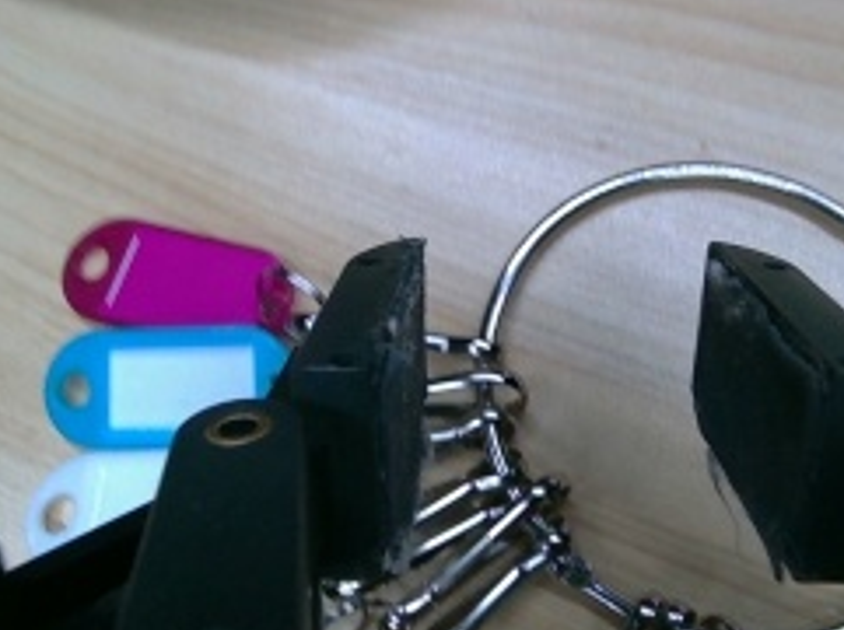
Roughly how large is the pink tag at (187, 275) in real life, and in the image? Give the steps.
Real size ≈ 4.5 cm
Edges: (64, 270), (288, 280)
Apparent size = √((288 − 64)² + (280 − 270)²) = 224 px
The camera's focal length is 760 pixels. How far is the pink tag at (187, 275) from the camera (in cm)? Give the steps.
Distance from the camera = focal length × real size ÷ apparent size = 760 × 4.5 ÷ 224 = 15.3 cm
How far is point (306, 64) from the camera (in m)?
0.162
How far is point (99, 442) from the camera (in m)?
0.136
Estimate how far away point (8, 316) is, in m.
0.147
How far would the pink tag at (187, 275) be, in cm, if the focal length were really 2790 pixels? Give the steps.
Distance from the camera = focal length × real size ÷ apparent size = 2790 × 4.5 ÷ 224 = 56.0 cm
